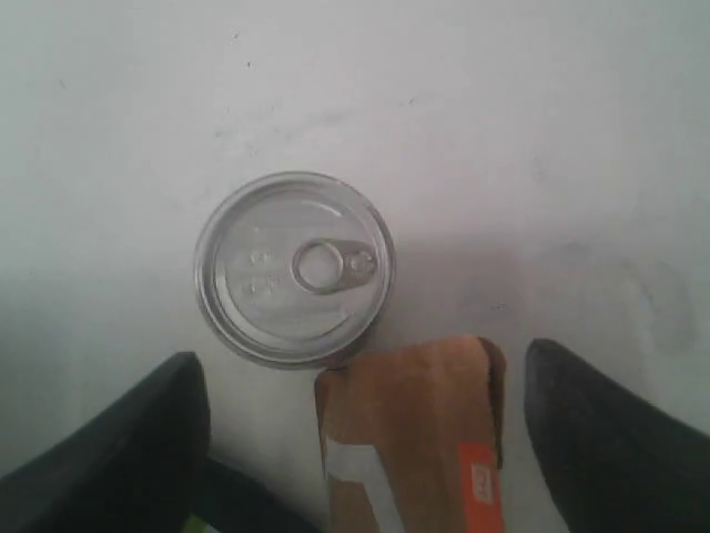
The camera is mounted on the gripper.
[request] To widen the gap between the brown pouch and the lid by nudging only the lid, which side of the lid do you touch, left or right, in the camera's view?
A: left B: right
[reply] B
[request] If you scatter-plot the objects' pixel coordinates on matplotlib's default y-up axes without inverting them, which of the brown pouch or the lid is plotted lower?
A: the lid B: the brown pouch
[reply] A
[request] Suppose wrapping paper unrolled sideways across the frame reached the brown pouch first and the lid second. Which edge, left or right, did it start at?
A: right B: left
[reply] A
